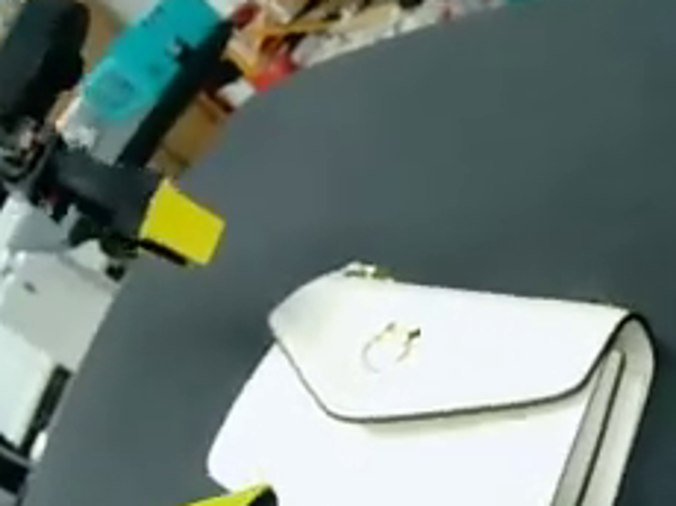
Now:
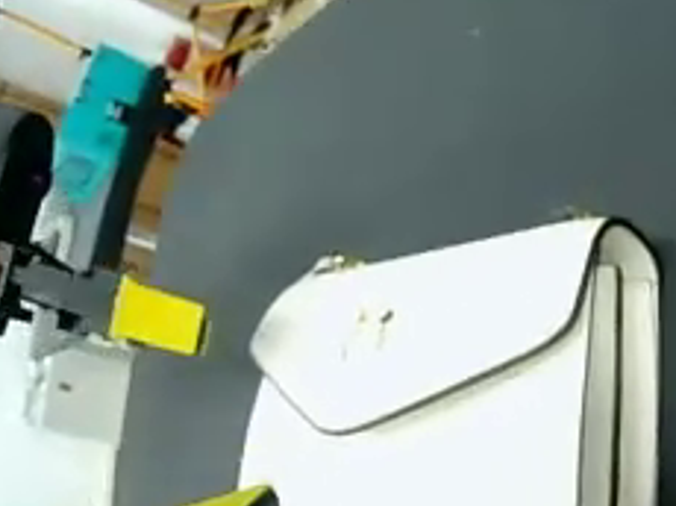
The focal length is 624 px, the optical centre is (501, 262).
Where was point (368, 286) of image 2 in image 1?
[398, 302]
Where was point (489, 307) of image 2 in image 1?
[510, 354]
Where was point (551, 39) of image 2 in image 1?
[619, 139]
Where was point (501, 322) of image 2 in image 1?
[518, 369]
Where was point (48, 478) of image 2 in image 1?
out of view
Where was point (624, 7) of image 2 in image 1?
out of view
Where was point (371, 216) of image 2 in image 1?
[407, 239]
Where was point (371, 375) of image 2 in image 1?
[386, 378]
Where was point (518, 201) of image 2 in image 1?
[549, 271]
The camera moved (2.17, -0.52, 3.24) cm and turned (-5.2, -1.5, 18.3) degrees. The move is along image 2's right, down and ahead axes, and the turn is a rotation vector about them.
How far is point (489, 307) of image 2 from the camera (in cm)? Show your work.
Same point in image 1: (510, 354)
Lens distortion: small
Without the rotation = (510, 354) rotated by (5.2, 1.5, -18.3) degrees = (545, 288)
Parallax in x = 545 - 489 = 56 px
Pixels from centre = 545 - 501 = 44 px
Depth = (focal length * move right - pixels from centre * move ahead) / parallax = (624 * 2.17 - 44 * 3.24) / 56 = (1354.08 - 142.56) / 56 = 1211.52 / 56 = 21.6 cm
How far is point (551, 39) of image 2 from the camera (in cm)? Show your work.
Same point in image 1: (619, 139)
Lens distortion: too large to triangulate
Depth by eye ~ 33.2 cm
